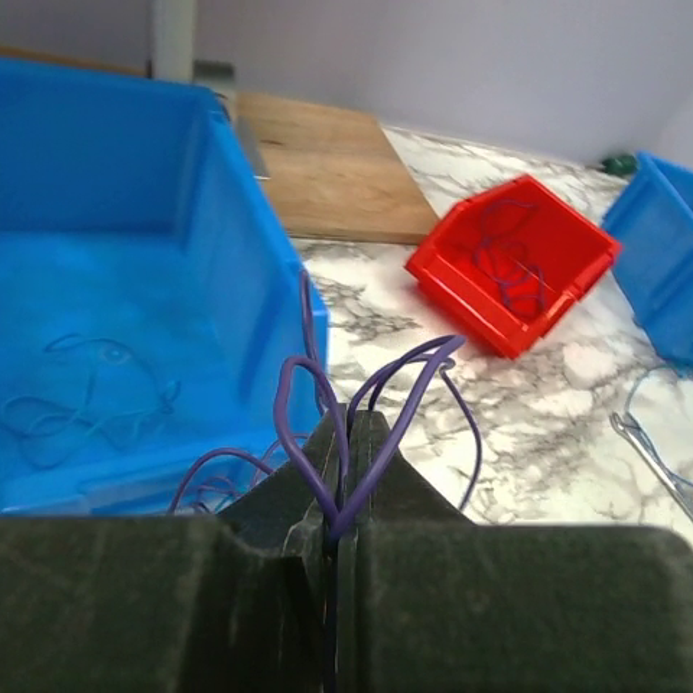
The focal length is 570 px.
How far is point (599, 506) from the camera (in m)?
0.41
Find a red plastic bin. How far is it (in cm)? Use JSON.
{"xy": [513, 256], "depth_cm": 58.1}
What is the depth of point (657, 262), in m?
0.59
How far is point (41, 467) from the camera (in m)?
0.28
